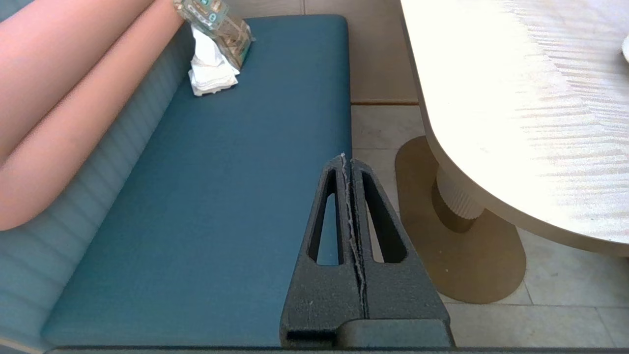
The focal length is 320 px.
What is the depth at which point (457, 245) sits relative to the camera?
1132 mm

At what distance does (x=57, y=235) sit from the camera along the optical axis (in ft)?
1.905

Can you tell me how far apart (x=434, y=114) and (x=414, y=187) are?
962 millimetres

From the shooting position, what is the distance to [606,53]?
0.458 meters

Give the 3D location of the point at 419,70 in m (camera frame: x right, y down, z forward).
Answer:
(0.144, -0.155, 0.449)

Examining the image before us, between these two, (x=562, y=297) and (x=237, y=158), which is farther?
(x=562, y=297)

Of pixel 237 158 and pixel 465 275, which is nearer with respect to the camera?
pixel 237 158

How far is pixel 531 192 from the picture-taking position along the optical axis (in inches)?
12.11

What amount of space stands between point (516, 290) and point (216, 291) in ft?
3.133

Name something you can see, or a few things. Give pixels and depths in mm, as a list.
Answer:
- bench seat [221,197]: 712 mm

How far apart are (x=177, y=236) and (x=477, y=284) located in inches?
36.43

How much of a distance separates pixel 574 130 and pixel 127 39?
84.1cm

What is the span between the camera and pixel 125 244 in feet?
2.119

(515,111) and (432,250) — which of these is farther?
(432,250)

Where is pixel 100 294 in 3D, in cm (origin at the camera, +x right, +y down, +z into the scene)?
(-39.1, 20.6, 57.7)

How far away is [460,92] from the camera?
41.1cm

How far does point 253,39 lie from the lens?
119.1 cm

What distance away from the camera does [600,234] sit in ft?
0.919
